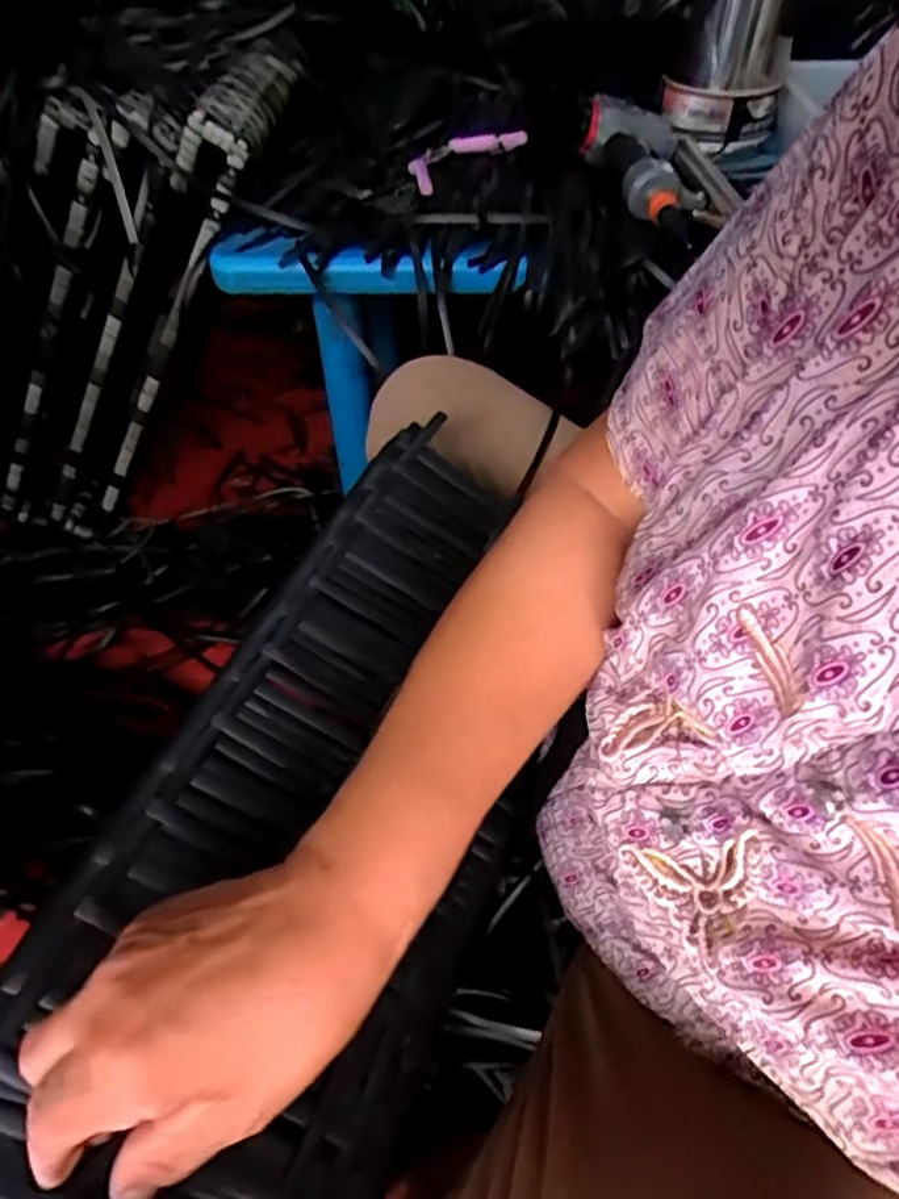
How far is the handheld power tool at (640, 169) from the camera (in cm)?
76.7
